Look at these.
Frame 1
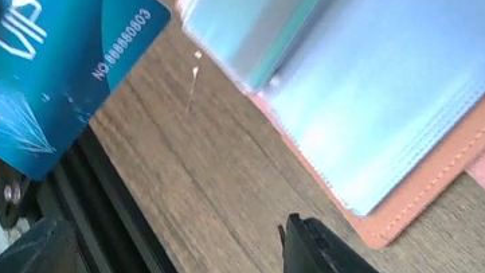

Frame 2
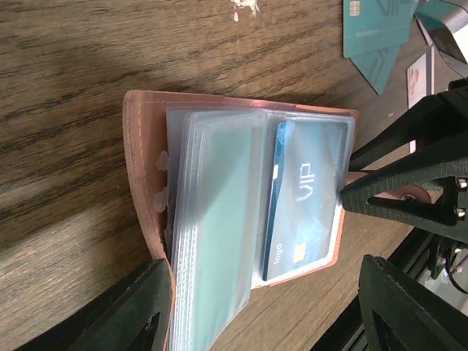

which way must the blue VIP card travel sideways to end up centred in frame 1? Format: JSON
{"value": "right"}

